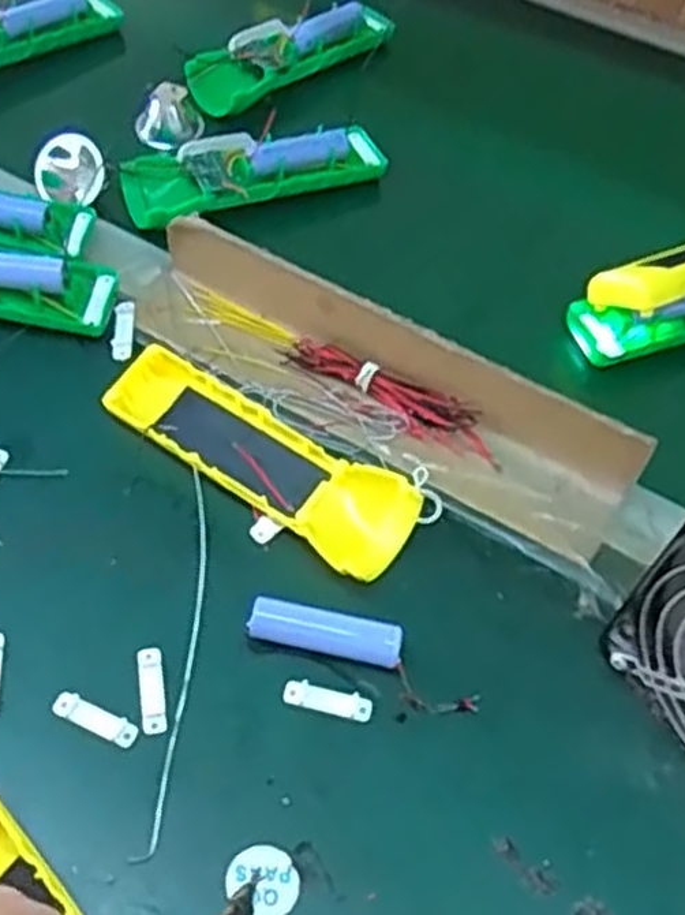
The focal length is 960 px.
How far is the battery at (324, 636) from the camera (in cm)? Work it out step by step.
Edge pixels: (249, 615), (402, 648)
Real size ≈ 6.8 cm
Size in the image = √((402 - 249)² + (648 - 615)²) = 157 px
Distance from the camera = focal length × real size / size in the image = 960 × 6.8 / 157 = 41.6 cm
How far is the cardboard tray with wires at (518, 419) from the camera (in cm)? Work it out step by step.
Edge pixels: (160, 280), (625, 505)
Real size ≈ 26.1 cm
Size in the image = √((625 - 160)² + (505 - 280)²) = 517 px
Distance from the camera = focal length × real size / size in the image = 960 × 26.1 / 517 = 48.5 cm
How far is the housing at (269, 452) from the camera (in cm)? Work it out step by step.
Edge pixels: (133, 358), (405, 546)
Real size ≈ 16.1 cm
Size in the image = √((405 - 133)² + (546 - 358)²) = 331 px
Distance from the camera = focal length × real size / size in the image = 960 × 16.1 / 331 = 46.7 cm
